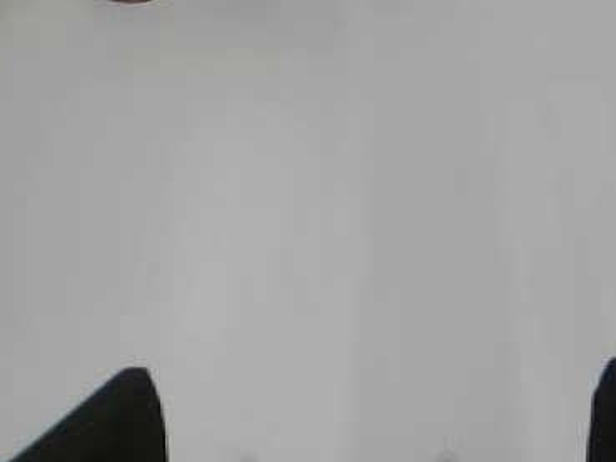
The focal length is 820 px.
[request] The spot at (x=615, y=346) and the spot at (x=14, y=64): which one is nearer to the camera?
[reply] the spot at (x=615, y=346)
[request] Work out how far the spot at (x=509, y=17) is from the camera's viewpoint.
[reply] around 389 mm
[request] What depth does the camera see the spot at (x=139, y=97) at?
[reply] around 369 mm
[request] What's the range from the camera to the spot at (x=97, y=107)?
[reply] around 366 mm
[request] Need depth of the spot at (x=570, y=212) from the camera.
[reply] around 316 mm
